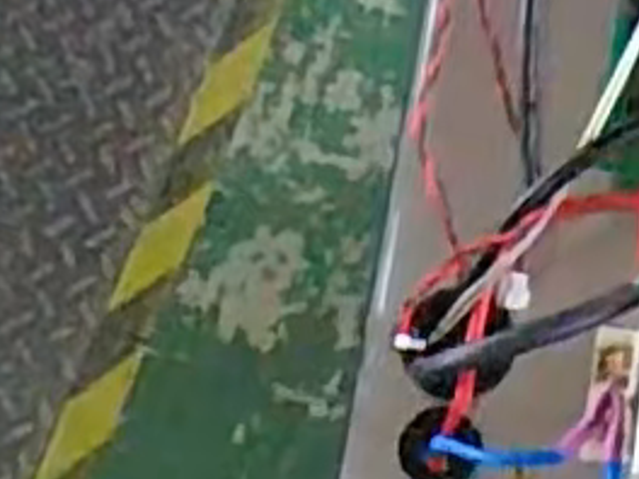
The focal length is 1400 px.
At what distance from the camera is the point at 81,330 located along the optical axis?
127.3cm

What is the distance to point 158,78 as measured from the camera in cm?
135.3

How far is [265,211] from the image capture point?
1.296 meters

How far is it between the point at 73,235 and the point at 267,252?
0.170 meters

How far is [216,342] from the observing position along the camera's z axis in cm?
125.9

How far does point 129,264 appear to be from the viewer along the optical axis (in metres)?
1.290

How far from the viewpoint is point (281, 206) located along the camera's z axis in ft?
4.254

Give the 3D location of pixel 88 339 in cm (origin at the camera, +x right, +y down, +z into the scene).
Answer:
(-19.6, 8.8, 127.0)

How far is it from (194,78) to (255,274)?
20.0cm

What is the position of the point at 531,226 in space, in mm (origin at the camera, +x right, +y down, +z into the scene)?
(75, -5, 499)

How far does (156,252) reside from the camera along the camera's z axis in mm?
1294

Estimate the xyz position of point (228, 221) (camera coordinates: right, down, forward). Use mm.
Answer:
(-79, -16, 1301)

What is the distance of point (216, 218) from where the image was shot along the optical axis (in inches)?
51.28

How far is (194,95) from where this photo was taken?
52.77 inches

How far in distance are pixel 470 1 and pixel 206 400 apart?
74.2 centimetres
